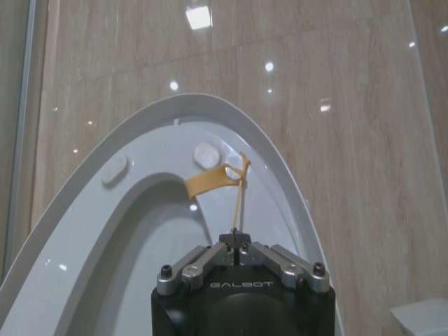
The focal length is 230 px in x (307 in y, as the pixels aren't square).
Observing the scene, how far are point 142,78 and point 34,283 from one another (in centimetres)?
48.7

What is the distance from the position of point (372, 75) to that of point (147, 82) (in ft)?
1.830

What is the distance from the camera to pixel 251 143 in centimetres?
26.6

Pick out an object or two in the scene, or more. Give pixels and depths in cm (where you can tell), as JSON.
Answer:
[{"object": "yellow tag", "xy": [208, 183], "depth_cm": 24.0}, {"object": "thin yellow cord", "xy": [240, 189]}]

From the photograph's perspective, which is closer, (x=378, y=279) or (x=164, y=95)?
(x=378, y=279)

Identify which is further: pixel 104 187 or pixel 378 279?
pixel 378 279

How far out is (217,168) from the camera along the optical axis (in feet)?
0.794

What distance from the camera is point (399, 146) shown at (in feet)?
1.462

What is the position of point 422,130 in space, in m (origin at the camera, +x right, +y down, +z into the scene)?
(0.383, -0.059, 0.440)

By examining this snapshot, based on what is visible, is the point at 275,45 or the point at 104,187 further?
the point at 275,45

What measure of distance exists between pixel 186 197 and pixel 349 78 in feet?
1.412

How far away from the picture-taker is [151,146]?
0.297m

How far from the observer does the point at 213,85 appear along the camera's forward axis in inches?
23.11

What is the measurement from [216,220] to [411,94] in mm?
477

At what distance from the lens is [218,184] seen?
0.236 m

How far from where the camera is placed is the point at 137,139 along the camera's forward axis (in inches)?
12.30

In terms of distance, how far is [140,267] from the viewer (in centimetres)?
26.8

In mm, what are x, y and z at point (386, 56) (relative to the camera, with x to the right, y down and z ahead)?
(346, -185, 489)
